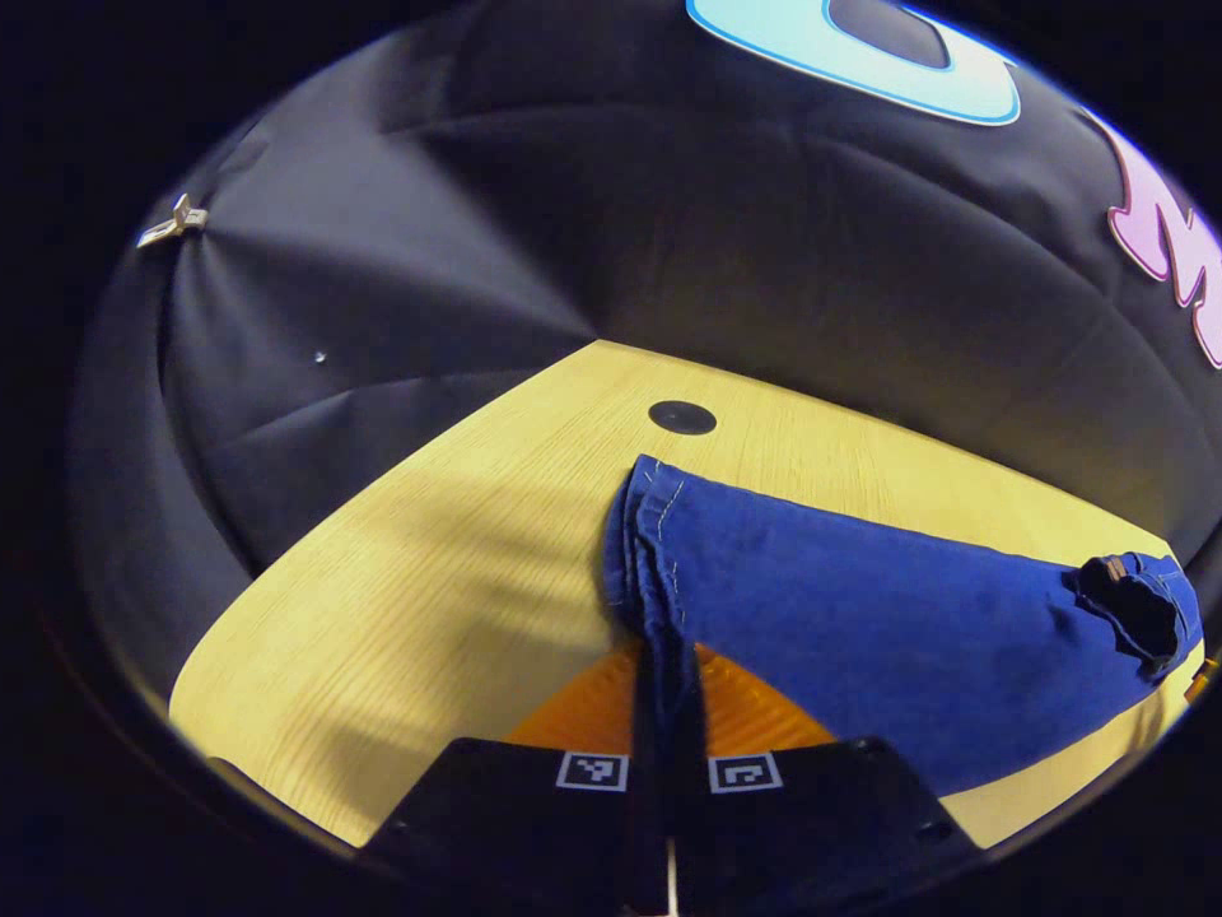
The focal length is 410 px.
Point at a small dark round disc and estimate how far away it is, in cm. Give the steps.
Position in the image: (681, 415)
Edge pixels: (648, 414), (716, 421)
Size in pixels = √((716 - 648)² + (421 - 414)²) = 68 px
Actual size ≈ 5.6 cm
Depth = focal length × actual size / size in pixels = 410 × 5.6 / 68 = 33.8 cm
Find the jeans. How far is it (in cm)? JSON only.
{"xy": [880, 611], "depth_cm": 17.8}
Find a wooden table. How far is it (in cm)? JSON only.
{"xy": [407, 585], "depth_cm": 15.1}
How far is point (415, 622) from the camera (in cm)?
13.7
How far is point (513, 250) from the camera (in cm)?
32.1
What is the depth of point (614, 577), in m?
0.179
